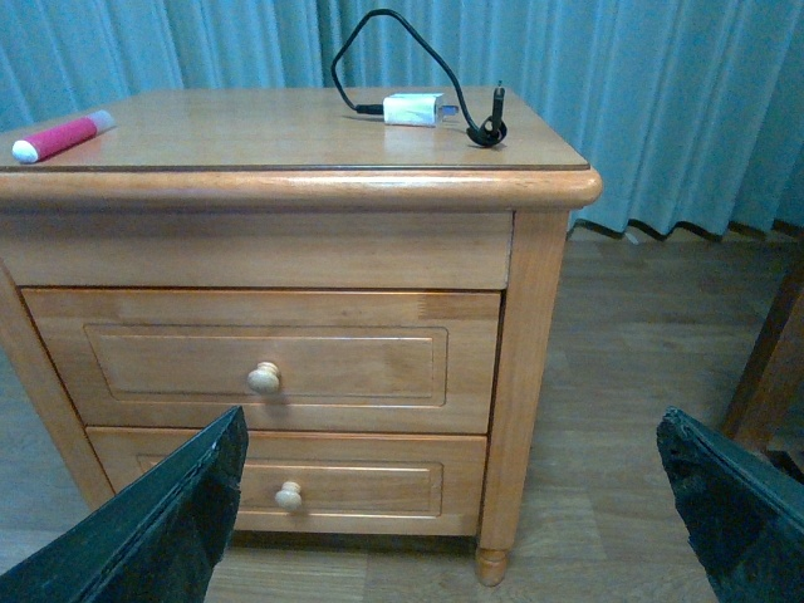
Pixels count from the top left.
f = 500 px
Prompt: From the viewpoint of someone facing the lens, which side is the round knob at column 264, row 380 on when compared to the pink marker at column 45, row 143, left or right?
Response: left

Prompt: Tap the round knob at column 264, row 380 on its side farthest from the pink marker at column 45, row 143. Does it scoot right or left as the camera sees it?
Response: left

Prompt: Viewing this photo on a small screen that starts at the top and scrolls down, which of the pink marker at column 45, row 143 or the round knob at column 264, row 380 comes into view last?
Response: the round knob

